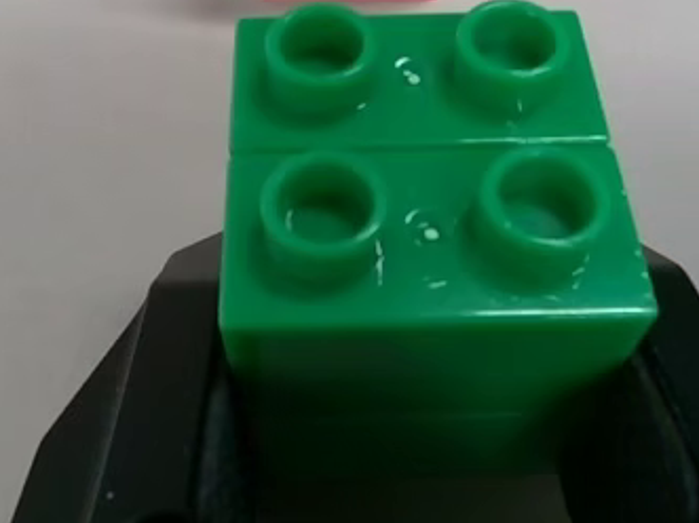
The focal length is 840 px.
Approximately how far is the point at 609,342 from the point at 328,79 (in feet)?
0.106

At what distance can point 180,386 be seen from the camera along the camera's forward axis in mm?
68

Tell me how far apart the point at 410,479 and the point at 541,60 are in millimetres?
42

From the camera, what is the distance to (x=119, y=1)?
129 millimetres

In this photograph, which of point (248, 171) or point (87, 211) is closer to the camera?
point (248, 171)

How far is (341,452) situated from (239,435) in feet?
0.039

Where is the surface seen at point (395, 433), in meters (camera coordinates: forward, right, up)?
(0.080, 0.004, -0.016)

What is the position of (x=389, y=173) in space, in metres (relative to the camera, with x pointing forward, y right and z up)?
(0.071, 0.003, 0.008)

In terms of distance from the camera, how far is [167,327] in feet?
0.246

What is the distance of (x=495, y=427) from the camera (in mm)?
80

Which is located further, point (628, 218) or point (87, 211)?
point (87, 211)

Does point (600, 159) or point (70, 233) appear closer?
point (600, 159)

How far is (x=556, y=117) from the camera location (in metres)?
0.074

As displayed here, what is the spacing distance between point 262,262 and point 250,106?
0.057 ft

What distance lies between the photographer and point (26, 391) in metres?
0.089

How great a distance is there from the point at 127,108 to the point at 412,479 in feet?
0.217

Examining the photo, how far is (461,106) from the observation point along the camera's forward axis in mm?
75

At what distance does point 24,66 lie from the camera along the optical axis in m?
0.120

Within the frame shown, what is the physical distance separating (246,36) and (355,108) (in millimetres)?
14

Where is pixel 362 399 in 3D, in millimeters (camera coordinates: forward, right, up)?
(74, 1, -12)

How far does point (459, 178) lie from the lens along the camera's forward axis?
7.1cm
